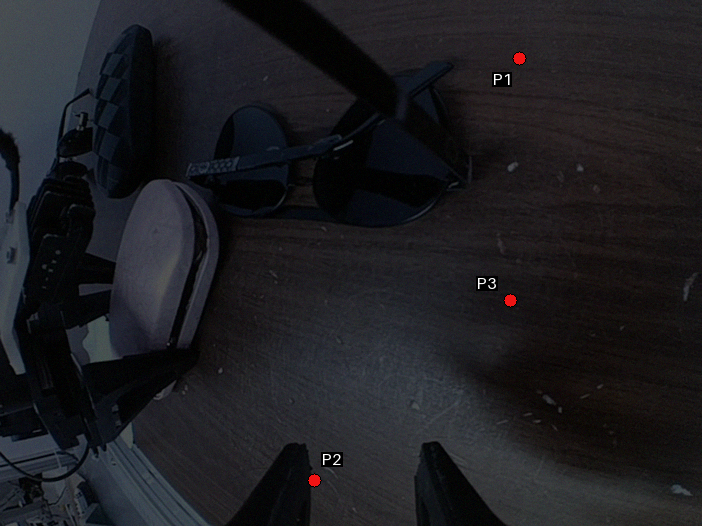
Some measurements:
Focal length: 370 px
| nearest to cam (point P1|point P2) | point P1 |
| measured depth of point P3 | 4.3 inches |
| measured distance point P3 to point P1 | 3.2 inches |
